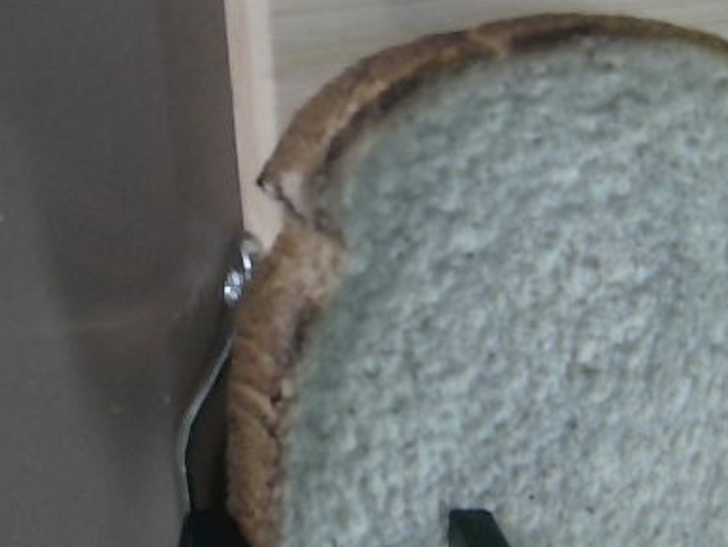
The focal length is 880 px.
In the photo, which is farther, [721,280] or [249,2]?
[721,280]

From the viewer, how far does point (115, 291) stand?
0.471 ft

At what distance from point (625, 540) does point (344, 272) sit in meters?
0.084

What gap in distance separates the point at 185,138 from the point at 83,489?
0.065m

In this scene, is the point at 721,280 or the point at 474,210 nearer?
the point at 474,210

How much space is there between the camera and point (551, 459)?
160mm

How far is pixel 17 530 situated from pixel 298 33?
0.320 ft

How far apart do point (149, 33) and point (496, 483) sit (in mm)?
96

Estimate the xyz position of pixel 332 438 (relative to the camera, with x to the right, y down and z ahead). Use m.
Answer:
(-0.005, 0.026, 0.139)

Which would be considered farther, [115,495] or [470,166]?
[115,495]

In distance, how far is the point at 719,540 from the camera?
7.16 inches

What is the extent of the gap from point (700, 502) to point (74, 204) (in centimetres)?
13.0

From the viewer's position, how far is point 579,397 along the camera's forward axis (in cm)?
15.8

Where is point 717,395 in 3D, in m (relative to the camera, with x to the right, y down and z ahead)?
(0.065, 0.022, 0.170)

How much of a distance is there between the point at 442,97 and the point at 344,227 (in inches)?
0.93

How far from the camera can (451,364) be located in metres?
0.145

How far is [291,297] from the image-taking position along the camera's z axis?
13.0 centimetres

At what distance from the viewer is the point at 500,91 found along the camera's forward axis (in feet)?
0.435

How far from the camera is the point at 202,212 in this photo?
14.6 centimetres

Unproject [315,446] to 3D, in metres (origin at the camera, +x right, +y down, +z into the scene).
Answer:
(-0.008, 0.027, 0.138)

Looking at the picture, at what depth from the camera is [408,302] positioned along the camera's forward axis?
0.137 m
